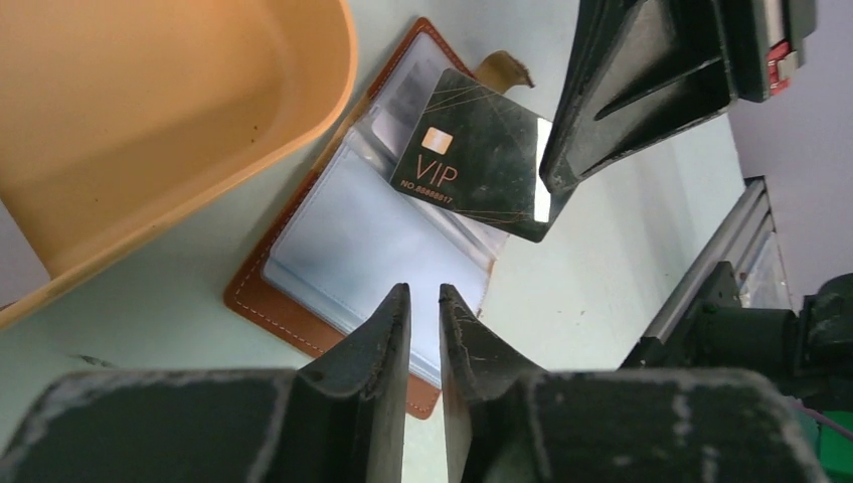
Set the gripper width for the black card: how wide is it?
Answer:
53 millimeters
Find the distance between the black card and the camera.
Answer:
185 millimeters
